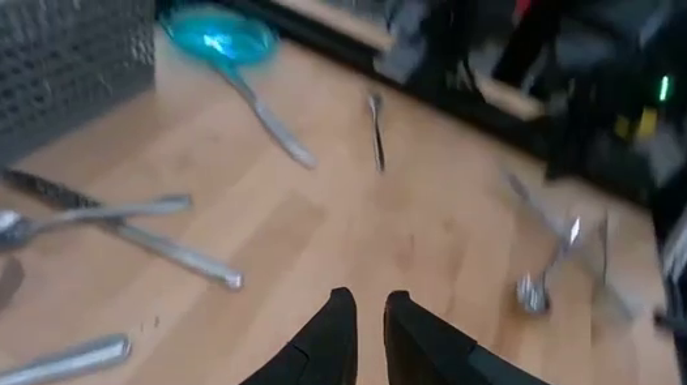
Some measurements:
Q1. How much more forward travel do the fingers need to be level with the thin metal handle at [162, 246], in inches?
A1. 9.0in

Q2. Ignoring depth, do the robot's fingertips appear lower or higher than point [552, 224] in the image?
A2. lower

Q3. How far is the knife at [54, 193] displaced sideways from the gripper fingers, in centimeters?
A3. 24.8cm left

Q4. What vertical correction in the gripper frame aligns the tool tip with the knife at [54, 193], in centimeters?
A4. 2.9cm down

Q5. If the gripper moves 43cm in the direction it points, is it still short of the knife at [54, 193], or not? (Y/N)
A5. N

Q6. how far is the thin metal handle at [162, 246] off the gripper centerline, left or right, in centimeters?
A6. 15.4cm left

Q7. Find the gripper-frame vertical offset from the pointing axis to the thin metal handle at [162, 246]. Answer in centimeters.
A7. 6.9cm down

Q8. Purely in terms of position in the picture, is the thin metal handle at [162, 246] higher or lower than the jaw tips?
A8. higher

